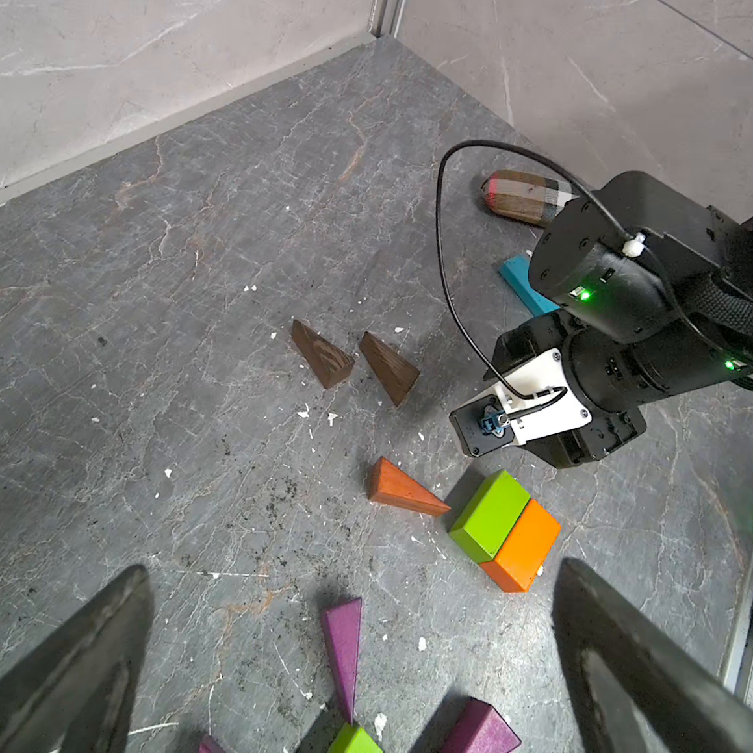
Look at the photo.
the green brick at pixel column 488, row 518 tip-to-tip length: 66 millimetres
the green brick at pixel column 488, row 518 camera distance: 329 millimetres
